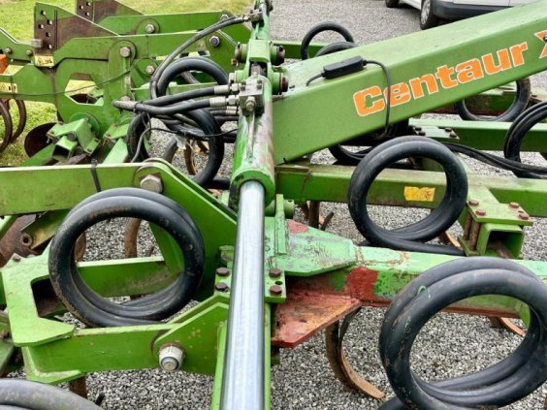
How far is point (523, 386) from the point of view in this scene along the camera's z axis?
1522mm

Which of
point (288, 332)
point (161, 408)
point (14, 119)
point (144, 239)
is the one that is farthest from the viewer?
point (14, 119)

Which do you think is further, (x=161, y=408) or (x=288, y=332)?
(x=161, y=408)

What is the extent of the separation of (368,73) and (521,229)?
0.95 meters

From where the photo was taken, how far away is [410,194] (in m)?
2.88

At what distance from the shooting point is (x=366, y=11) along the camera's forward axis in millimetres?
13401

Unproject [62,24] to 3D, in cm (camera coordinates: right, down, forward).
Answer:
(-167, -143, 468)

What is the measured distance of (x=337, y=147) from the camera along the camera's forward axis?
349 centimetres

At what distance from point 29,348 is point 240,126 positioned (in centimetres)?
105

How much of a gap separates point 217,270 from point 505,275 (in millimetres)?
942

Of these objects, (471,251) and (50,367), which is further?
(471,251)

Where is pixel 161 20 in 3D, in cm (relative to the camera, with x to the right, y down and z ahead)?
(-94, -155, 501)

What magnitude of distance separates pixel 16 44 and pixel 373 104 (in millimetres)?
3293

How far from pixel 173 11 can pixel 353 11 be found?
4.03 meters

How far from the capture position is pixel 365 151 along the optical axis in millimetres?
3851

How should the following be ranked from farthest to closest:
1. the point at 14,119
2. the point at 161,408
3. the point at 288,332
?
the point at 14,119
the point at 161,408
the point at 288,332

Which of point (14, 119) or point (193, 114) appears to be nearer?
point (193, 114)

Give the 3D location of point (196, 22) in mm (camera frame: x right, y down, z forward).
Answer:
(-654, -1535, 5047)

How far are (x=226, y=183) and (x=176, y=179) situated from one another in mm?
1114

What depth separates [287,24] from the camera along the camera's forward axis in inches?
445

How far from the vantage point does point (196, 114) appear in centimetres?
277

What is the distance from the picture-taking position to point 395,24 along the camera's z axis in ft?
39.7

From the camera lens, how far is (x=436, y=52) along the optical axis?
9.06 ft
